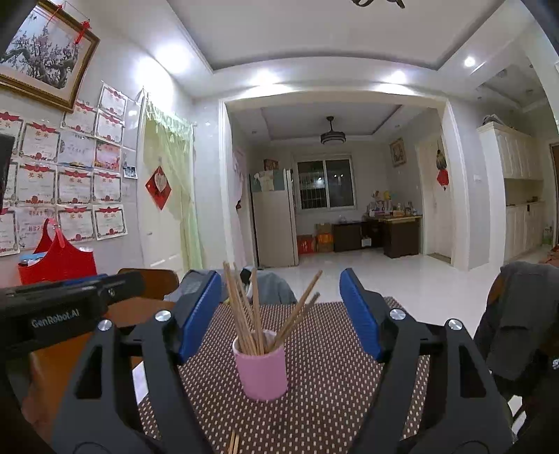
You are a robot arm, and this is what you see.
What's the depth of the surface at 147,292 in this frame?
The camera is 841 mm from the surface at 147,292.
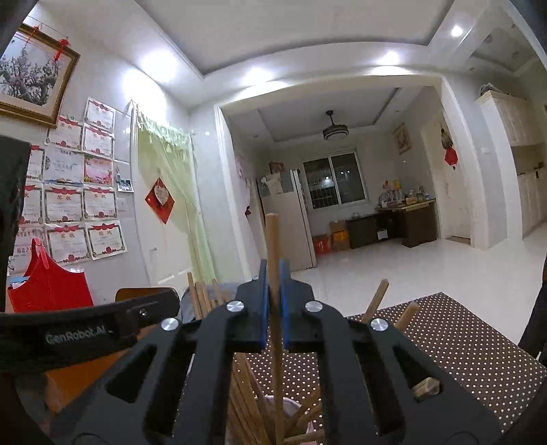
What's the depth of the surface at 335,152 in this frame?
The camera is 4270 mm from the surface at 335,152.
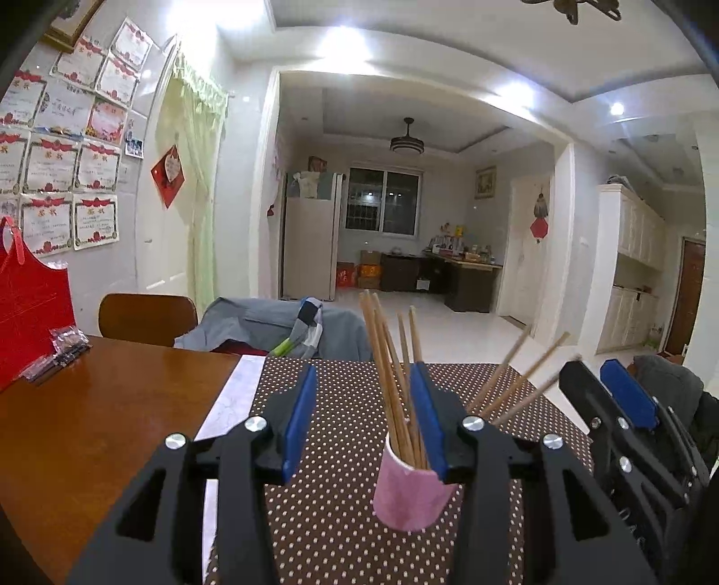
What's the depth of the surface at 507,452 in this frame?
The camera is 67 mm from the surface at 507,452.
